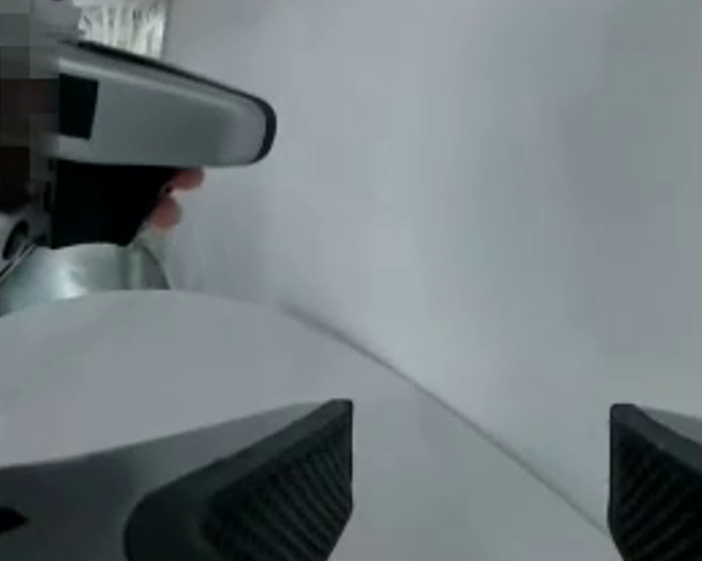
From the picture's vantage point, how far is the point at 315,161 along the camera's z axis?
0.668 meters

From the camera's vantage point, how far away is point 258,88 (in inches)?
34.84

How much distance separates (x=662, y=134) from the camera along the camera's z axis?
21.2 centimetres

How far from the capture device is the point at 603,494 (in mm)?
312

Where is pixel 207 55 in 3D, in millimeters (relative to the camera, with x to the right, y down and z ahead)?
(-535, -746, 1333)

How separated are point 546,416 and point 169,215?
0.347 meters

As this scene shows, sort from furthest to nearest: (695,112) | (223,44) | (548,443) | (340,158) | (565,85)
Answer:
1. (223,44)
2. (340,158)
3. (548,443)
4. (565,85)
5. (695,112)

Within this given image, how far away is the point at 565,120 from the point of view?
10.94 inches

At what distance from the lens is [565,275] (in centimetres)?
30.7

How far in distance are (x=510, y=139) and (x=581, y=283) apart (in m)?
0.143

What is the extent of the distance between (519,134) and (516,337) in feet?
0.629

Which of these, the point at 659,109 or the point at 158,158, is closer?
the point at 158,158

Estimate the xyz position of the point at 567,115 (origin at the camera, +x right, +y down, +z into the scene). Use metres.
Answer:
(0.167, -0.131, 0.274)

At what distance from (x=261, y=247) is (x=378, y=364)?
0.471m

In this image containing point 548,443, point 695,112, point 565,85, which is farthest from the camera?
point 548,443

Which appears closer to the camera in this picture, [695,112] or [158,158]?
[158,158]

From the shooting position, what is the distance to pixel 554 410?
1.131 ft

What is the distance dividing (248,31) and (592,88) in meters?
0.951

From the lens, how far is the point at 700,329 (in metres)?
0.215

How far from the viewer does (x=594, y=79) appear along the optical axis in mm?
247

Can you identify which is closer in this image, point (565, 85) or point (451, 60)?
point (565, 85)

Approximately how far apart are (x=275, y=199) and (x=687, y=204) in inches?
29.27

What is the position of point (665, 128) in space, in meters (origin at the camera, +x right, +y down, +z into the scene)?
(0.208, -0.101, 0.209)
